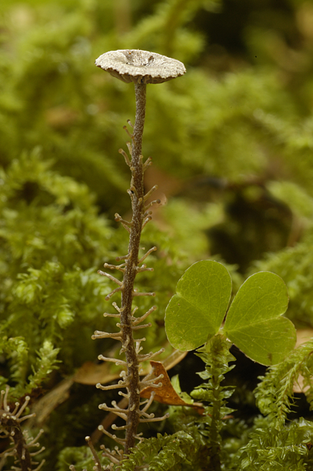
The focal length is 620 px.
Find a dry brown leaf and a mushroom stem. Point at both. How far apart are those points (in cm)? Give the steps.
Dry brown leaf: pixel (166, 390), depth ~ 7.7 cm
Mushroom stem: pixel (132, 269), depth ~ 7.0 cm
Difference in the image plane ~ 1.6 cm
Depth difference = 7.7 - 7.0 = 0.7 cm
Straight-line distance = sqrt(difference in the image plane**2 + depth difference**2) = sqrt(1.6**2 + 0.7**2) = 1.7 cm
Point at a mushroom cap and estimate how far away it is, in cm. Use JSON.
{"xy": [140, 66], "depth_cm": 6.7}
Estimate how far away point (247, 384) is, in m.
0.087
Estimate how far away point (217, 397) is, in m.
0.076
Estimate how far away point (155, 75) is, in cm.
6.3
